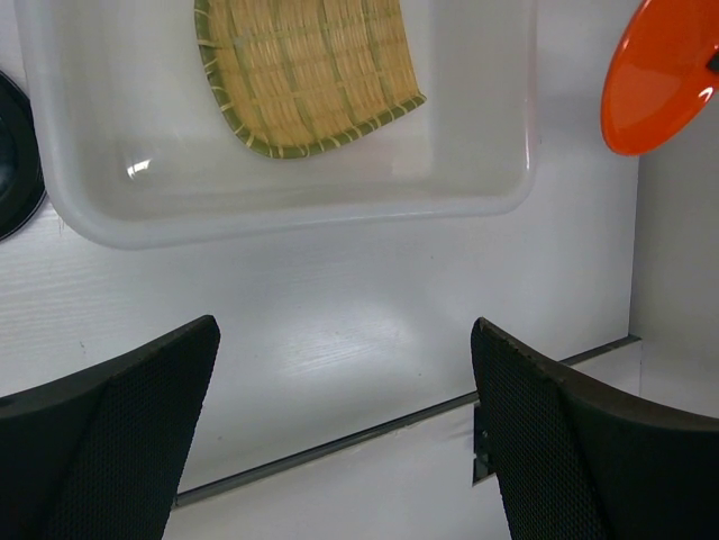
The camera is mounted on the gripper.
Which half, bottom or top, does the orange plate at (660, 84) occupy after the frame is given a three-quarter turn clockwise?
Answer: top
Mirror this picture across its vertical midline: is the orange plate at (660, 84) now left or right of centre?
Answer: left
